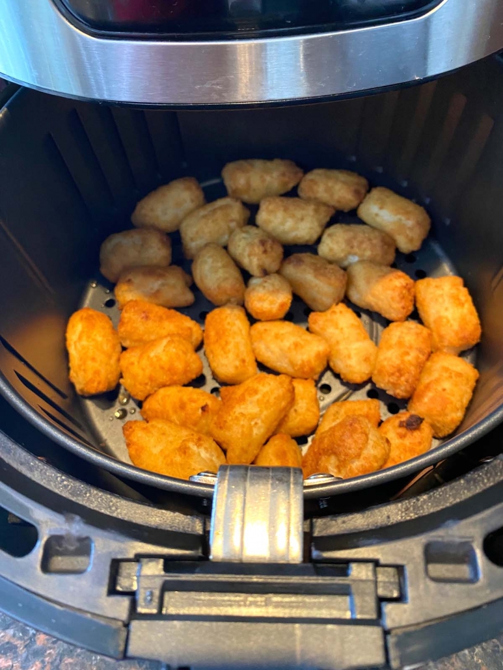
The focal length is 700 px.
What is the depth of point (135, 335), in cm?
28.2
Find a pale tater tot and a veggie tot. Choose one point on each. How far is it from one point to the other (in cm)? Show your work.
Pale tater tot: at (172, 448), depth ≈ 24.7 cm
Veggie tot: at (444, 392), depth ≈ 26.0 cm
Gap in the image plane ≈ 10.2 cm
Depth gap = 26.0 - 24.7 = 1.3 cm
Straight-line distance = √(gap in the image plane² + depth gap²) = √(10.2² + 1.3²) = 10.3 cm
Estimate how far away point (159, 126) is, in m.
0.296
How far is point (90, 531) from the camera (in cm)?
18.1
